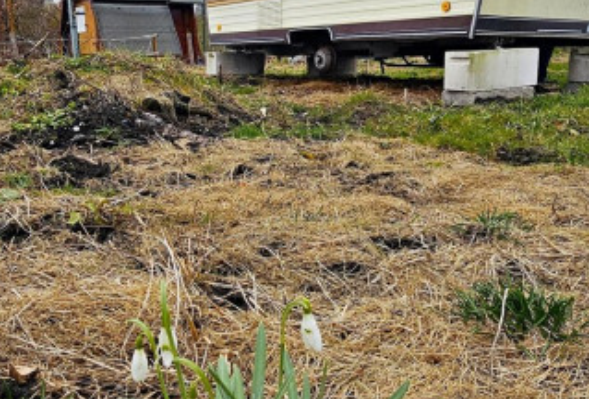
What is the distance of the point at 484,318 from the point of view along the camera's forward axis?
1.60 m

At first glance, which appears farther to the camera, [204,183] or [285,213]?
[204,183]

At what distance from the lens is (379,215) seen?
8.04 ft

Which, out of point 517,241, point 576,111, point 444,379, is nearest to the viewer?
point 444,379

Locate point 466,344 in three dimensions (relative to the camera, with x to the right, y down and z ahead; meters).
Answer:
(0.43, 0.36, 1.51)

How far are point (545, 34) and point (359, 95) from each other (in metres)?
2.03

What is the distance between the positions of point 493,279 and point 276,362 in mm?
784

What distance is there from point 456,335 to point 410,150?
8.15 feet

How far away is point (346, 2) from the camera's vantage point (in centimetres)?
688

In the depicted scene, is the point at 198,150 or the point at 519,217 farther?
the point at 198,150

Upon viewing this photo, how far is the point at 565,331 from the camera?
1571 millimetres

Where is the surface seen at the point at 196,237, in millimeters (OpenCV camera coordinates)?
(-367, 134, 2135)

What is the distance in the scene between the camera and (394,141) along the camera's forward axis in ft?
13.9

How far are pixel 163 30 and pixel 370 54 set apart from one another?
609 inches

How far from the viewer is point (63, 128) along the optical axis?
388 cm

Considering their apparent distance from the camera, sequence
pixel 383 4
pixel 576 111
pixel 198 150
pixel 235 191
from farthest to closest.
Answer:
1. pixel 383 4
2. pixel 576 111
3. pixel 198 150
4. pixel 235 191

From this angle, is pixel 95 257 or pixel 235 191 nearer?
pixel 95 257

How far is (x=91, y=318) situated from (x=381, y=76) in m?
7.96

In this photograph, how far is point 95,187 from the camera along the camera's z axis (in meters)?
2.82

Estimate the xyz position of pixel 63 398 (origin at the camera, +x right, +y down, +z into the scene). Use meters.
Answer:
(-0.48, 0.41, 1.21)

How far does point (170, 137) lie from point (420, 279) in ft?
8.58

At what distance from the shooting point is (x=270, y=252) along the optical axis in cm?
206

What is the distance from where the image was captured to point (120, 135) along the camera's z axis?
388 centimetres
